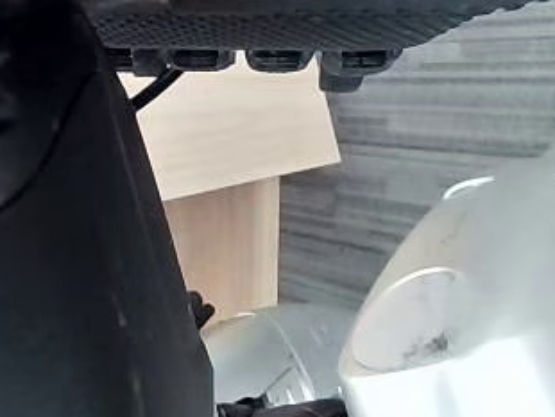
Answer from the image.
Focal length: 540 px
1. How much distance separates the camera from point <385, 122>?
It's about 88.5 centimeters away.
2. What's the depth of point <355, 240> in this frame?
Roughly 95.3 centimeters from the viewpoint.
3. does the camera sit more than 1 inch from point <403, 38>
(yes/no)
Yes.
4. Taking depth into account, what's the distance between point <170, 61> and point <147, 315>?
roughly 5.8 centimeters
